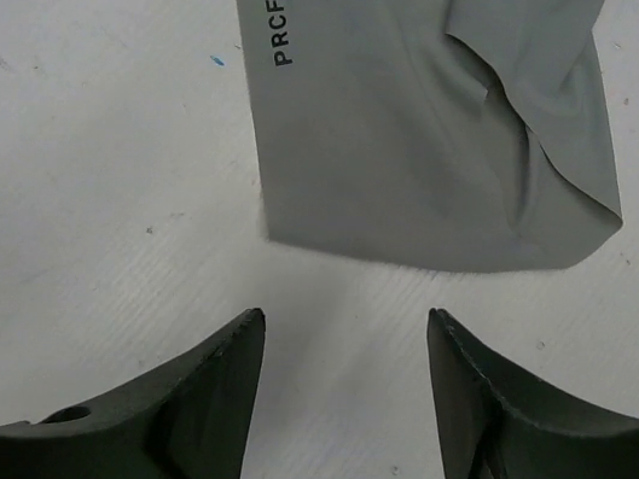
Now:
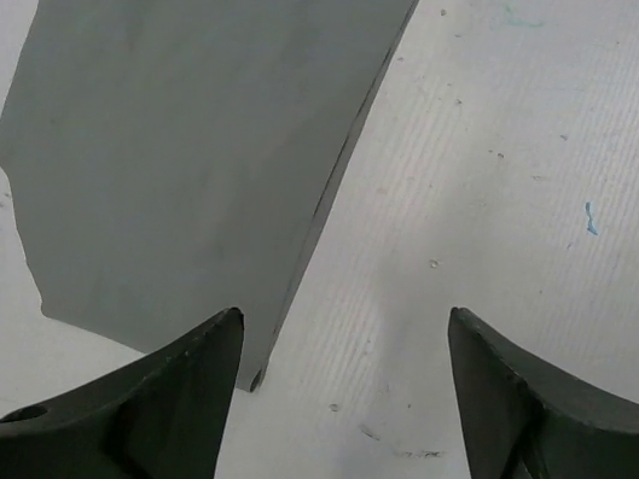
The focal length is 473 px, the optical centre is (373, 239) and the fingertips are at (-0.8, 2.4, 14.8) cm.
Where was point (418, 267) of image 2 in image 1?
[526, 346]
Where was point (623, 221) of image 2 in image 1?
out of view
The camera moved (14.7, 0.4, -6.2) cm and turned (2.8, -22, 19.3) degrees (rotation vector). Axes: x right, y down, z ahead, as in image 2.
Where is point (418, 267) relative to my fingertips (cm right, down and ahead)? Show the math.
Match in image 1: (526, 346)
Lens distortion: small
Without the rotation = (526, 346) rotated by (-2.8, 22, -19.3) degrees = (812, 293)
Parallax in x = 812 - 418 = 394 px
Pixels from centre = 812 - 373 = 439 px
Depth = (focal length * move right - pixels from centre * move ahead) / parallax = (473 * 14.7 - 439 * (-6.2)) / 394 = (6953.1 - (-2721.8)) / 394 = 9674.9 / 394 = 24.6 cm
Right of the camera = (x - centre x) * depth / focal length = (418 - 373) * 24.6 / 473 = 2.3 cm
Down from the camera = (y - centre y) * depth / focal length = (267 - 239) * 24.6 / 473 = 1.5 cm
From the fingertips = (right, down, depth) - fingertips = (2.3, 1.5, 24.6) - (-0.8, 2.4, 14.8) = (3.1, -0.9, 9.8) cm
If I closed now, would that point be between the fingertips? no
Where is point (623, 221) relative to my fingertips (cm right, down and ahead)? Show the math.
Match in image 1: out of view, so can't triangulate
Depth by eye ≈ 22.6 cm
Right of the camera ≈ 12.1 cm
Down from the camera ≈ -0.9 cm
From the fingertips = (right, down, depth) - fingertips = (12.1, -0.9, 22.6) - (-0.8, 2.4, 14.8) = (12.9, -3.3, 7.8) cm
If I closed now, would that point be between the fingertips? no
